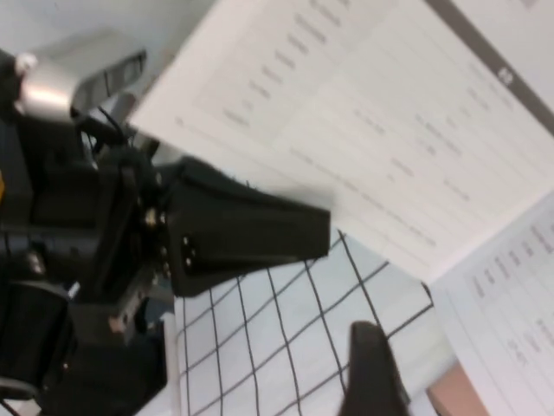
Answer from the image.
The camera is separated from the spot at pixel (248, 269) by 248 millimetres.
Behind the spot at pixel (222, 258), at a greater camera distance, sits the spot at pixel (447, 372), by 50 millimetres.
Relative to the camera, the spot at pixel (160, 258) sits at a depth of 243 millimetres.
In camera coordinates, the spot at pixel (160, 198) has a depth of 242 millimetres.
Along the camera's viewing axis, the spot at pixel (544, 214) is 283 millimetres out.
The spot at pixel (473, 299) has a depth from the camera of 295 millimetres.
